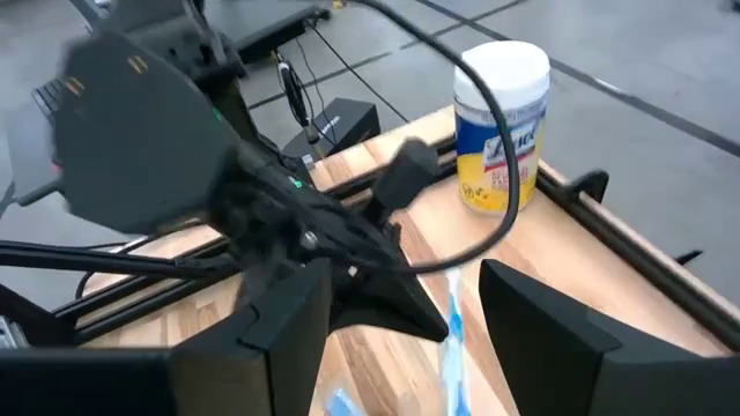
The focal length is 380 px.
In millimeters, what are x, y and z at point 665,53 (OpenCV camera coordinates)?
(1821, -967, 2288)

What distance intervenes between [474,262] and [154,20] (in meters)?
0.43

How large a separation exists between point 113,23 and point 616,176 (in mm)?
1960

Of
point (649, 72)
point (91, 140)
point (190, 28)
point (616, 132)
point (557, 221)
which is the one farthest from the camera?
point (649, 72)

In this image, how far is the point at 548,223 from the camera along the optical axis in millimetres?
522

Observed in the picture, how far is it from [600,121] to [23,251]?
231.1 centimetres

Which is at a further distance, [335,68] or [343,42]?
[343,42]

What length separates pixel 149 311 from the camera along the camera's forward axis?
556mm

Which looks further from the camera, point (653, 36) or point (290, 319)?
point (653, 36)

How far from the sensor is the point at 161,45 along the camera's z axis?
0.21 meters

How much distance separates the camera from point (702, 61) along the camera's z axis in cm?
215.6

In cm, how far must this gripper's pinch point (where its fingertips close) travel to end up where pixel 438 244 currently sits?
43.9

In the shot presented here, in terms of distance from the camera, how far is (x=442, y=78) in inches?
102.64

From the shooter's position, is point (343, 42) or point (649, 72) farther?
point (343, 42)

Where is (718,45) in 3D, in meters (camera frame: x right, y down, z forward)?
(2.085, -0.986, 2.227)

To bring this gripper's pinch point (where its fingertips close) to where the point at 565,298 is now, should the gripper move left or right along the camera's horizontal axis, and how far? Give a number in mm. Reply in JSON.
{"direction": "right", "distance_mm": 30}

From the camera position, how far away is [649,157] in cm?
173.9

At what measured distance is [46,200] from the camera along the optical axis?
2464 mm

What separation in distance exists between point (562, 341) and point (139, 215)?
5.74 inches

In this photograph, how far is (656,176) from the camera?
1.66 metres

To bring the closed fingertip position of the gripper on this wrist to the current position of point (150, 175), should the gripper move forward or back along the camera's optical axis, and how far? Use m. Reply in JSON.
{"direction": "forward", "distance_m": 0.033}

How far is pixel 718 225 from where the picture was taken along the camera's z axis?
1.43m

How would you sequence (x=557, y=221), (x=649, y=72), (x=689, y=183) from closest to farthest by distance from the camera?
(x=557, y=221) → (x=689, y=183) → (x=649, y=72)

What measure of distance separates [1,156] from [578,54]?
434.9 cm

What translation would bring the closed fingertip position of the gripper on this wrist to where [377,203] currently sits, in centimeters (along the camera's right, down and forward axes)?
(-0.7, -2.2, 9.2)

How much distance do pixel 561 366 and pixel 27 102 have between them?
4.713 feet

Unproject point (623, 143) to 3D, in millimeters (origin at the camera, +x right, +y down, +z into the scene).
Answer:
(1257, -329, 1841)
